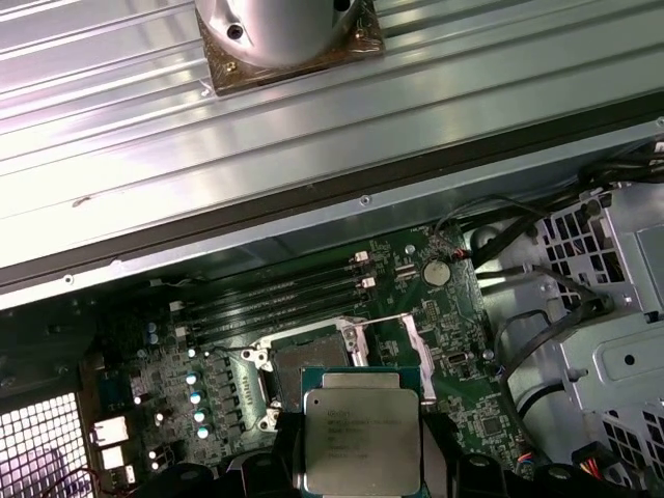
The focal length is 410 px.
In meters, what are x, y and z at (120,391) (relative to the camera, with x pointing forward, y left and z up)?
(0.319, 0.166, -0.107)

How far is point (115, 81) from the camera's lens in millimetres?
381

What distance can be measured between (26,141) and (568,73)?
0.495m

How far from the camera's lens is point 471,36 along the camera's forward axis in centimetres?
37.2

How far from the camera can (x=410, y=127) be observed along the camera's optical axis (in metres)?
0.362

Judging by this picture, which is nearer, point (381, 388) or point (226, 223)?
point (381, 388)

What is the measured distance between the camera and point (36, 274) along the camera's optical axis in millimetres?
182

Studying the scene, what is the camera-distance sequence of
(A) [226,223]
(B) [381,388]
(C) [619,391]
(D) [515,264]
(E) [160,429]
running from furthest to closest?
(D) [515,264], (E) [160,429], (C) [619,391], (A) [226,223], (B) [381,388]

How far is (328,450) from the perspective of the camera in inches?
5.64

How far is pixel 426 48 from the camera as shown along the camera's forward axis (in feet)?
1.221

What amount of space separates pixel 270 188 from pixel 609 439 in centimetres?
33.6

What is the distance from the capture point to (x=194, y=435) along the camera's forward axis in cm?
31.6

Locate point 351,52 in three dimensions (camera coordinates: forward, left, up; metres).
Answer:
(0.365, -0.017, 0.181)

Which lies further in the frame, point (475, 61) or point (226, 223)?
point (475, 61)

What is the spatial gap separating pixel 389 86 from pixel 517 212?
15.7cm

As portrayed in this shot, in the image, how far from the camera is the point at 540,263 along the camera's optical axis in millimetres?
340

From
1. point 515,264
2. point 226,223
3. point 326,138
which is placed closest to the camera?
point 226,223

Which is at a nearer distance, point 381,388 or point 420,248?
point 381,388

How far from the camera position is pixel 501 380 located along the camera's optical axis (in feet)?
0.972

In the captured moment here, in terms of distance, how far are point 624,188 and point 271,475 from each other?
0.261 meters

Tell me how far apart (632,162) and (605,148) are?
0.277 feet

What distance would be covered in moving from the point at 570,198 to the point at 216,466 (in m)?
0.333

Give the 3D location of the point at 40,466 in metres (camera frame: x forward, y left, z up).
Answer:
(0.246, 0.176, -0.128)
